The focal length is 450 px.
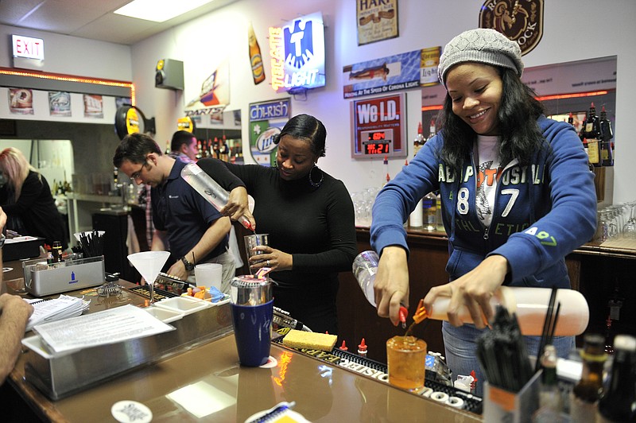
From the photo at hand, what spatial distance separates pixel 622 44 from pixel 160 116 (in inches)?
226

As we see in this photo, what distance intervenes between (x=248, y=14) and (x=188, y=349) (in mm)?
4651

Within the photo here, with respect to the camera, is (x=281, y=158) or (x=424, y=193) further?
(x=281, y=158)

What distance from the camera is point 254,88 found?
17.1ft

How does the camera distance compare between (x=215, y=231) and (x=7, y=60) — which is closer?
(x=215, y=231)

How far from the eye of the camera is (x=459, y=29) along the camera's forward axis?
3.47 metres

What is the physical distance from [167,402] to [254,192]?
1404 mm

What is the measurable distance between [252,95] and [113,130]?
10.4ft

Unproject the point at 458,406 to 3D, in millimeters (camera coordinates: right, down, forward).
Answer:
(323, 449, 1040)

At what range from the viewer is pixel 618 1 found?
2.76 metres

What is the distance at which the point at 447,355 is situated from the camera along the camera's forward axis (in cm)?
158

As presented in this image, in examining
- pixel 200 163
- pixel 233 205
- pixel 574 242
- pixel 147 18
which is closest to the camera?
pixel 574 242

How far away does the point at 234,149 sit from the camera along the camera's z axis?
552 cm

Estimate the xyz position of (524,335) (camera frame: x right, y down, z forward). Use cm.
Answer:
(48, 29, 105)

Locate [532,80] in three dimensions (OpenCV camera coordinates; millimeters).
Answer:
(1487, -907, 3139)

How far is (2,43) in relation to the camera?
5.97m

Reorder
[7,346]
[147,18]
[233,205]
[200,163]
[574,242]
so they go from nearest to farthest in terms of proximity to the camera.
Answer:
[574,242] → [7,346] → [233,205] → [200,163] → [147,18]

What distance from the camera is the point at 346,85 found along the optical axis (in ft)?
14.0

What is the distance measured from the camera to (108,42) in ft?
22.6

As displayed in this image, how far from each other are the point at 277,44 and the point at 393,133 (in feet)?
5.36

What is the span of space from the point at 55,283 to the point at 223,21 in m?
4.34

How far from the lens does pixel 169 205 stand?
2908mm

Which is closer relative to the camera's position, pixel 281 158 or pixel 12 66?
pixel 281 158
